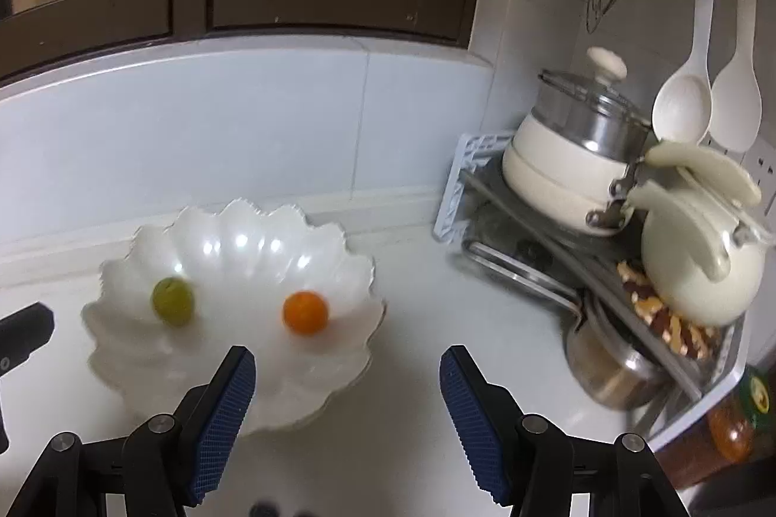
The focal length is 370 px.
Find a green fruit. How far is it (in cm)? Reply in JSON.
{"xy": [172, 299], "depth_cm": 32.6}
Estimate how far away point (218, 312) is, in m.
0.37
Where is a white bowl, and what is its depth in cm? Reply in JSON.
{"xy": [242, 259], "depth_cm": 41.7}
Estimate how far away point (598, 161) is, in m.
0.29
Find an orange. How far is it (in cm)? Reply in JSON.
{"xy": [304, 309], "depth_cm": 34.4}
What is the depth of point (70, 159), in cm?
31.2
